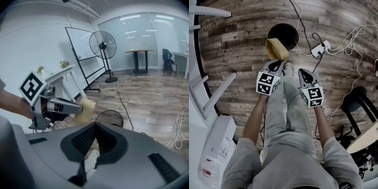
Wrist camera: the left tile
Between pixel (143, 77) and the container at (85, 109), the one closer to the camera is the container at (85, 109).
Straight-line distance, pixel (46, 116) to the bin at (109, 118): 73.2cm.
The bin at (109, 118) appears at a camera distance of 71.7cm.
Of pixel (46, 116) and pixel (89, 43), the one with the larger depth is pixel (89, 43).
Pixel (96, 102) and pixel (137, 73) differ in depth, and the closer of them is pixel (96, 102).
Pixel (103, 86) sits 157.9cm from the camera.
The depth of pixel (48, 77) is 48.8cm.
Pixel (103, 86) lies at a distance from the container at (85, 109) of about 144.6cm.
